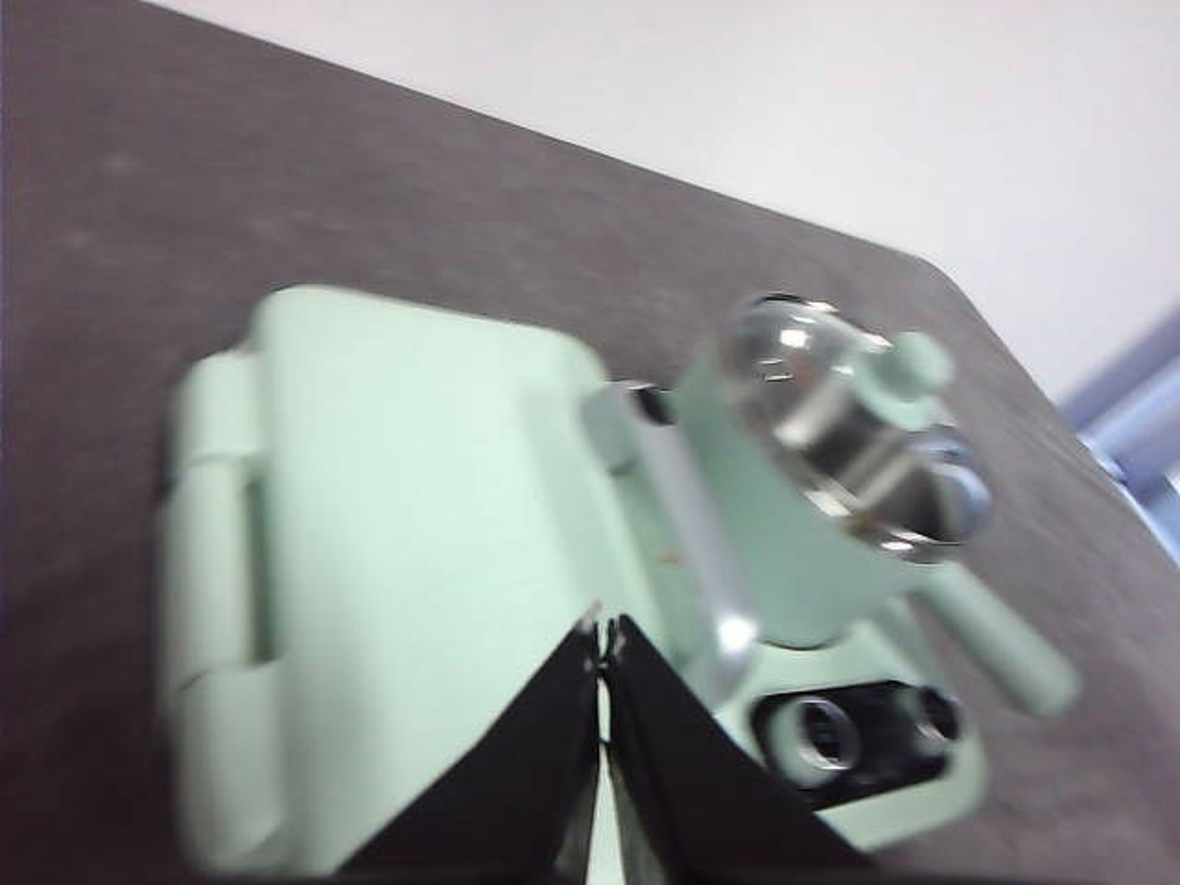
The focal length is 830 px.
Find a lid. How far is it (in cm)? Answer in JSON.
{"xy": [841, 404], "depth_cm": 37.5}
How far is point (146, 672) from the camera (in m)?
0.31
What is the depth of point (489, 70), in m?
0.71
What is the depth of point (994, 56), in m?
0.85
